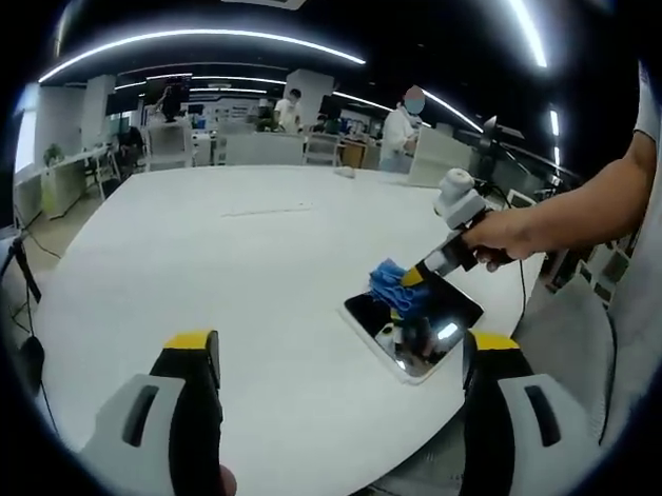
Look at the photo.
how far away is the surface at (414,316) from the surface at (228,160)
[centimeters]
118.5cm.
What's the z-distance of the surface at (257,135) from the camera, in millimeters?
1100mm.
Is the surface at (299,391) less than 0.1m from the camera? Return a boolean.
False
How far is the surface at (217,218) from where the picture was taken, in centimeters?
54.4cm.
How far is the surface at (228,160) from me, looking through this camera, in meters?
1.076m.
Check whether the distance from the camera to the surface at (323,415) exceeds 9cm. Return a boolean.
True
